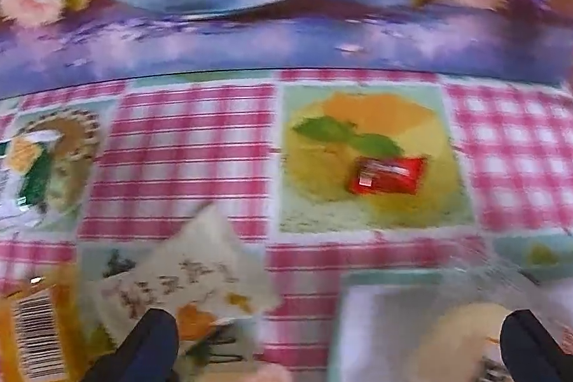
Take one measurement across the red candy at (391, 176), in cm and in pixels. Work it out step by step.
Actual span ≈ 4.0 cm
Edge pixels: (352, 176), (421, 176)
Apparent span = 421 − 352 = 69 px
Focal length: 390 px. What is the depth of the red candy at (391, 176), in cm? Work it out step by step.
Distance from the camera = focal length × actual span / apparent span = 390 × 4.0 / 69 = 22.6 cm
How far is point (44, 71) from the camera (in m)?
0.257
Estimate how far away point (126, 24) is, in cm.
24.1
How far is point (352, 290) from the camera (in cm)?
18.2
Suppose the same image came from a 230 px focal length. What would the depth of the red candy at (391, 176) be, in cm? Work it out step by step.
Distance from the camera = focal length × actual span / apparent span = 230 × 4.0 / 69 = 13.3 cm
